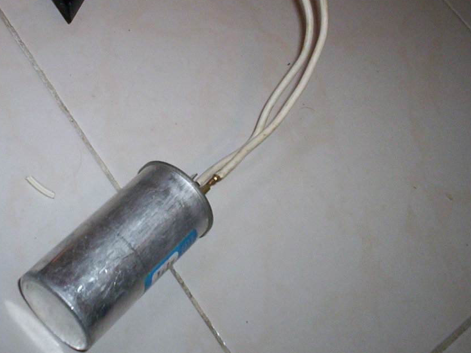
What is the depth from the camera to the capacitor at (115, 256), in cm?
35.3
